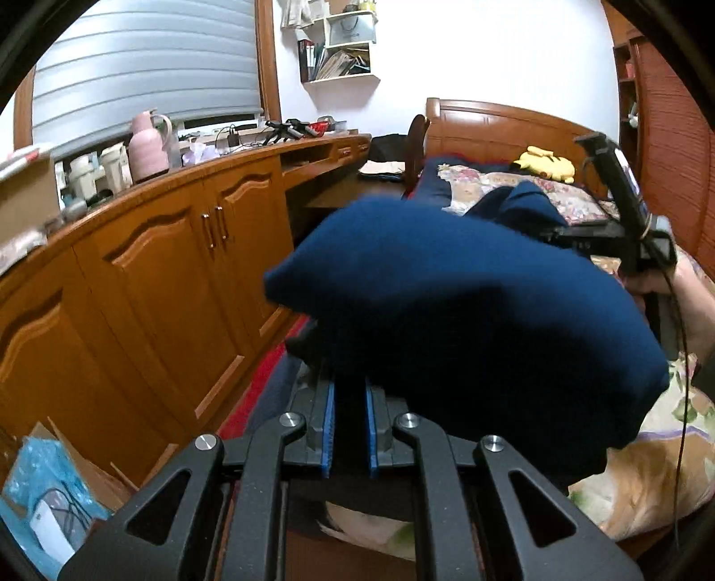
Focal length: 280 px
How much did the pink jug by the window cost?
Can't tell from the photo.
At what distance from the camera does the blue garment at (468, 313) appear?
7.9 cm.
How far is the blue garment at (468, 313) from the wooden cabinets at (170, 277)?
69.4 cm.
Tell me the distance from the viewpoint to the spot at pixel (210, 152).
68.5 cm.
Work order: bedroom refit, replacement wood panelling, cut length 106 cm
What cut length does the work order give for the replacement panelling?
The work order gives a cut length of 106 cm.
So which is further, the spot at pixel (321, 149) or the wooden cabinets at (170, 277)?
The spot at pixel (321, 149).
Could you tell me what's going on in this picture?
A gripper holds up a dark blue piece of fabric in a bedroom with wooden furniture, while a person's hand holds another gripper device on the right.
